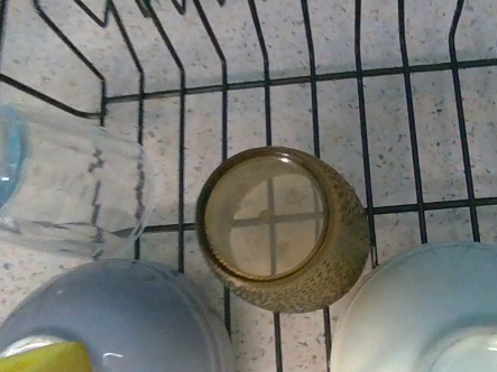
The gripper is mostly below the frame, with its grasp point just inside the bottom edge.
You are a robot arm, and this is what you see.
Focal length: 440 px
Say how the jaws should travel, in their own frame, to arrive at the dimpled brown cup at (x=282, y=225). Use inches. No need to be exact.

0 in left / 0 in up / 2 in forward

